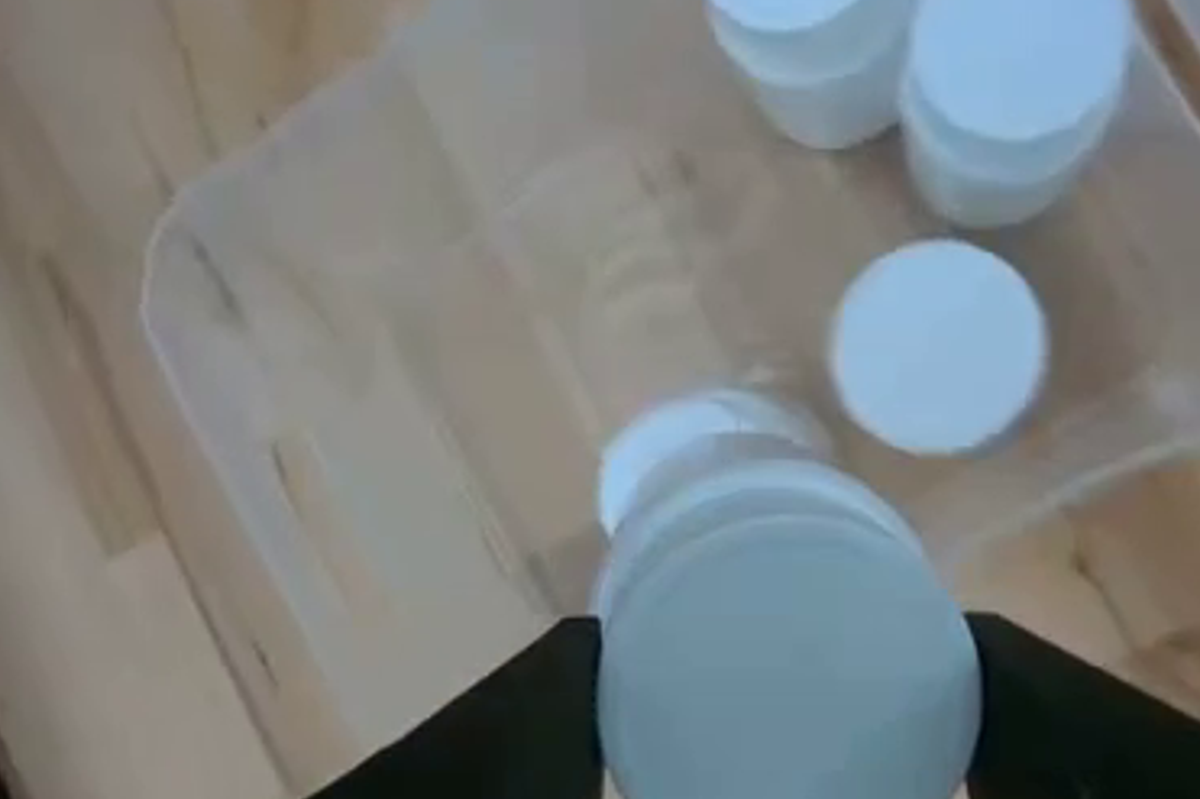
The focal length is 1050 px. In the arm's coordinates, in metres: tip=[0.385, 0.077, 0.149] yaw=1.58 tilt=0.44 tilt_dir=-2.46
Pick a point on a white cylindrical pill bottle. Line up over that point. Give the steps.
White cylindrical pill bottle: at (781, 684)
Going straight down, the gripper lands at: (793, 664)
Gap right in the image ~ 0.002 m
Gap up in the image ~ 0.002 m
Image right, in the arm's axes = (cos(yaw), sin(yaw)) = (cos(1.58), sin(1.58)) = (-0.009, 1.000)
Image up, in the arm's axes = (-sin(yaw), cos(yaw)) = (-1.000, -0.009)
Move = gap right * image right + gap up * image up = 0.002 * (-0.009, 1.000) + 0.002 * (-1.000, -0.009) = (-0.002, 0.002) m
New position = tip + move = (0.385, 0.077) + (-0.002, 0.002) = (0.383, 0.079) m
Distance to move = sqrt((-0.002)**2 + 0.002**2) = 0.003 m
Lined up before moving (within 0.02 m)? 0.003 < 0.02, so yes
